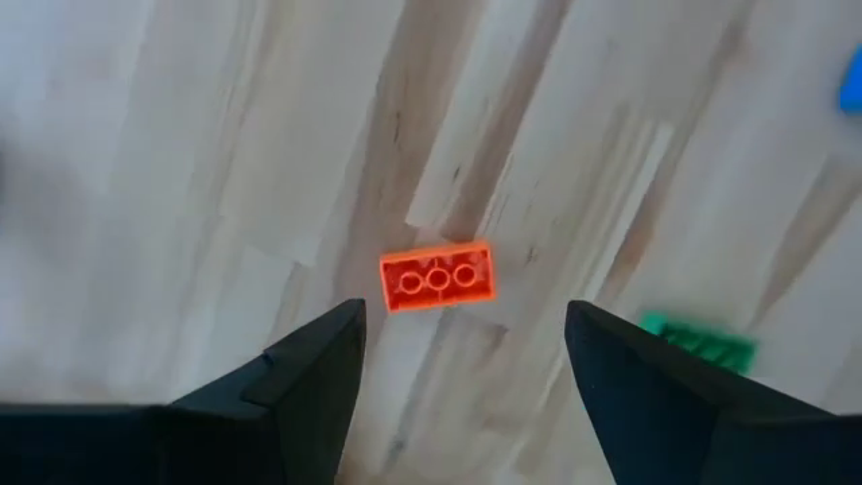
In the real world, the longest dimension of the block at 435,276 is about 6.6 cm.
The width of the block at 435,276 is 3.5 cm.
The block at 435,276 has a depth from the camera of 26.3 cm.
